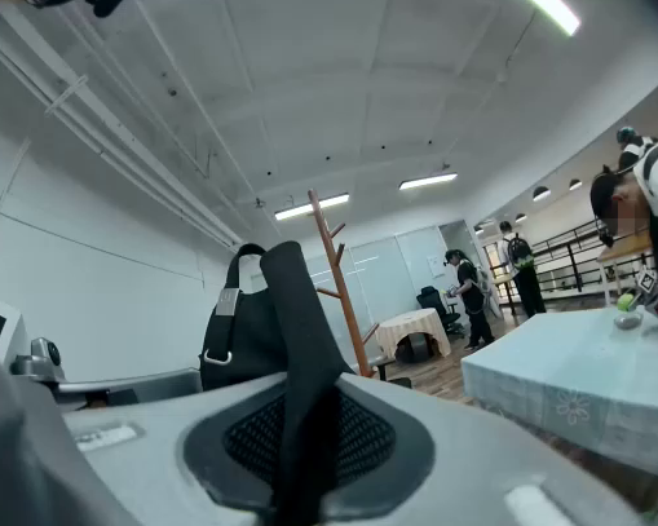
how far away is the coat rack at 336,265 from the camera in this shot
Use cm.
64.1 centimetres
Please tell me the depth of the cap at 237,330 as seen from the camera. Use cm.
11.8 centimetres
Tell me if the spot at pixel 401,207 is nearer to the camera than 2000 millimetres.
nope
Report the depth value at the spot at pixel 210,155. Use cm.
230.4 centimetres
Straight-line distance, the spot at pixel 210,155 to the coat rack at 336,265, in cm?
283.3 centimetres
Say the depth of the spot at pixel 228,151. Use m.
1.673 metres
